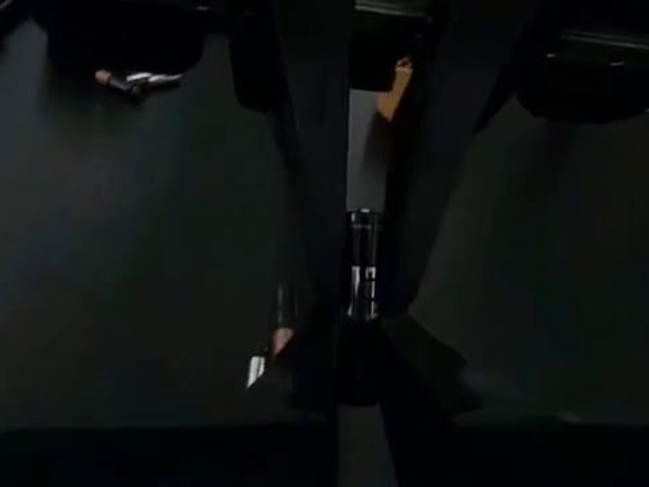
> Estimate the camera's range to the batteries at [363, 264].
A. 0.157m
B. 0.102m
B
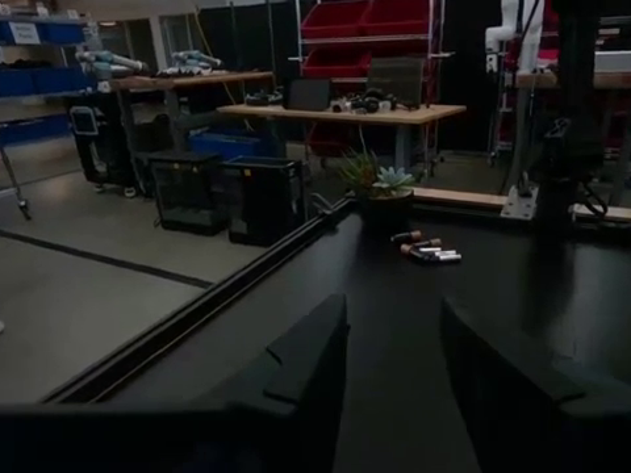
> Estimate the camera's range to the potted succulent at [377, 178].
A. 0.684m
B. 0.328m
A
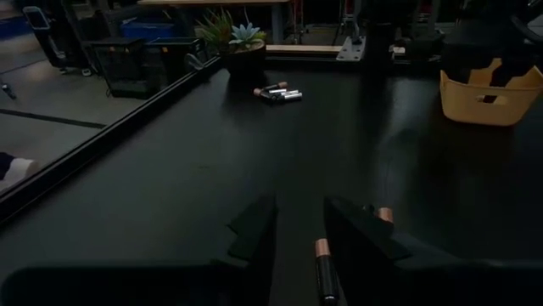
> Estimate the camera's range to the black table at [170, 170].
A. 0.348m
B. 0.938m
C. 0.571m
A
